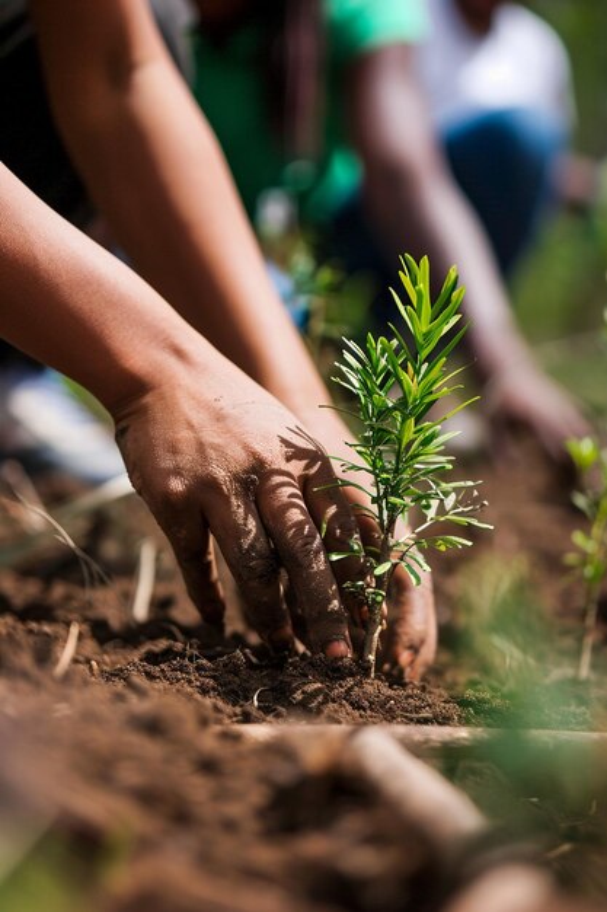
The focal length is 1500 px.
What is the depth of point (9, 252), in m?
0.748
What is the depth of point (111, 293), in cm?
76.7
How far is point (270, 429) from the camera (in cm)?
76.2
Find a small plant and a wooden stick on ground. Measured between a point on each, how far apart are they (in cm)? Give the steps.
Small plant: pixel (405, 439), depth ~ 71.3 cm
Wooden stick on ground: pixel (411, 788), depth ~ 56.6 cm
Offset in the image plane ~ 13.4 cm
Depth offset = 71.3 - 56.6 = 14.7 cm
Distance = sqrt(offset in the image plane**2 + depth offset**2) = sqrt(13.4**2 + 14.7**2) = 19.9 cm
